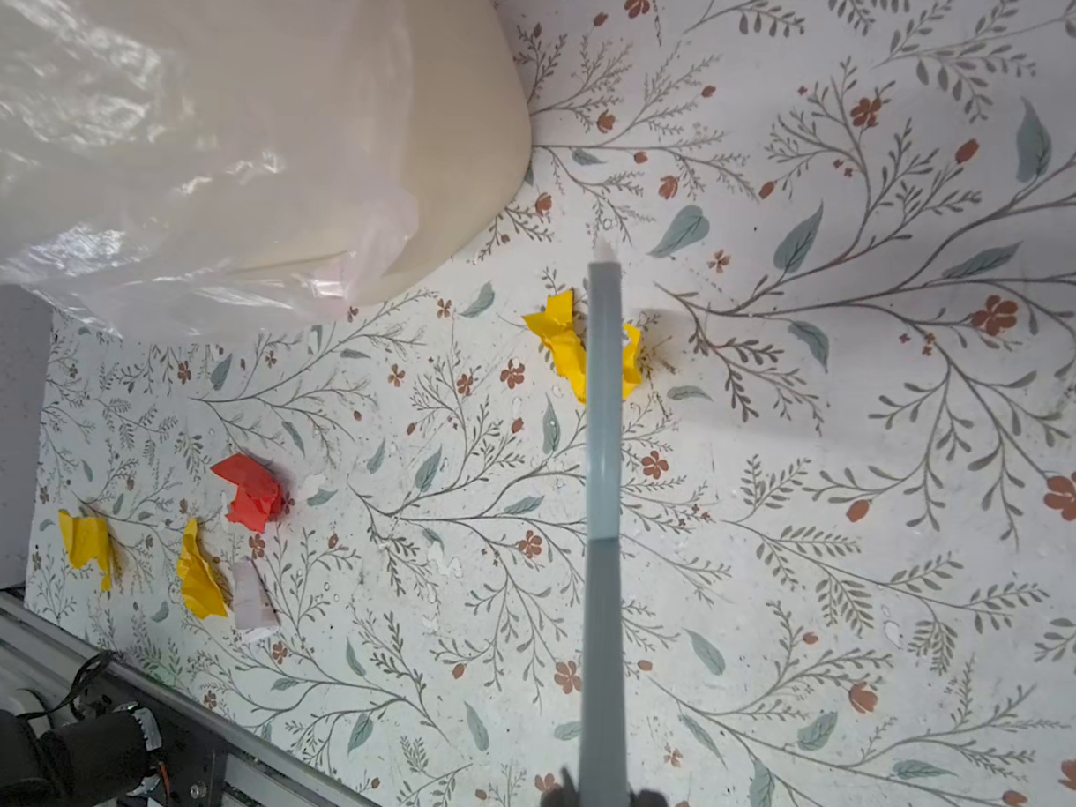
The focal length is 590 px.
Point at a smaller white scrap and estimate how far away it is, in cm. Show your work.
Location: (251, 605)
Opposite edges: (233, 567), (263, 639)
Size in pixels = √((263 − 233)² + (639 − 567)²) = 78 px
Actual size ≈ 5.5 cm
Distance = focal length × actual size ÷ size in pixels = 590 × 5.5 ÷ 78 = 41.6 cm
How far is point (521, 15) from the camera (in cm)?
35.6
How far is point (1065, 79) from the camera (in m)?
0.241
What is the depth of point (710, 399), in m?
0.303
